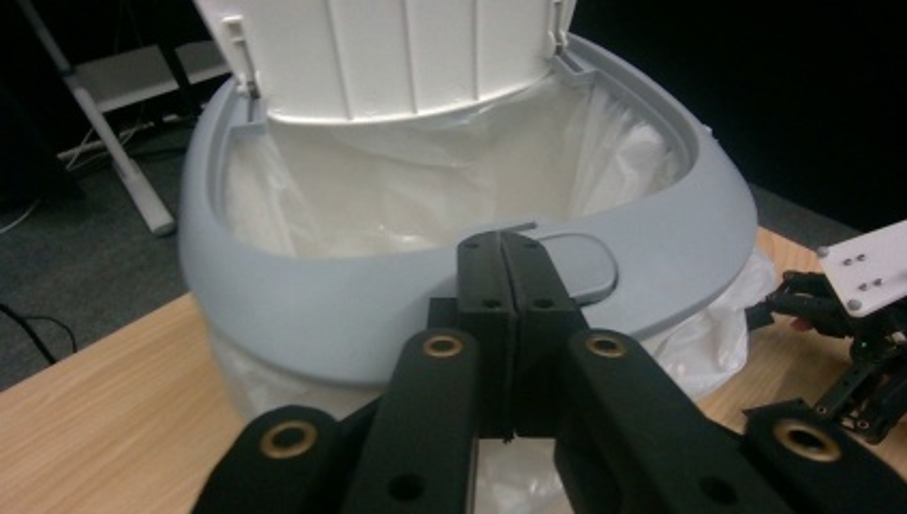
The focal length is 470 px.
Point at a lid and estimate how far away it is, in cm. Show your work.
Position in the image: (345, 61)
Edge pixels: (227, 62), (550, 62)
Span in the image = 550 - 227 = 323 px
True span: about 15.3 cm
Depth = focal length * true span / span in the image = 470 * 15.3 / 323 = 22.3 cm
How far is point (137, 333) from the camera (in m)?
0.415
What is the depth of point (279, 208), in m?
0.219
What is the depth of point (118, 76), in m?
1.435
